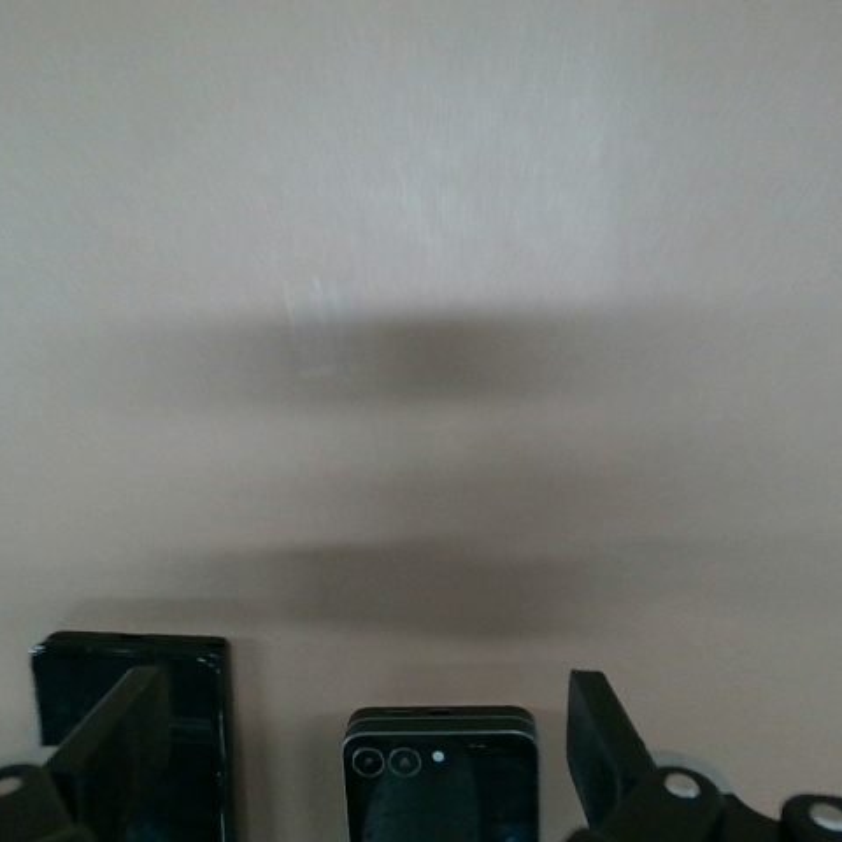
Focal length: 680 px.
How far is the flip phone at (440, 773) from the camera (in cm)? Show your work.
Real size ≈ 6.9 cm
Edge pixels: (344, 773), (537, 773)
Size in the image = 537 - 344 = 193 px
Distance = focal length · real size / size in the image = 680 · 6.9 / 193 = 24.3 cm
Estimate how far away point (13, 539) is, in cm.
24.9
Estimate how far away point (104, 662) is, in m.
0.245
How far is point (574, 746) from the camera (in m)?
0.143
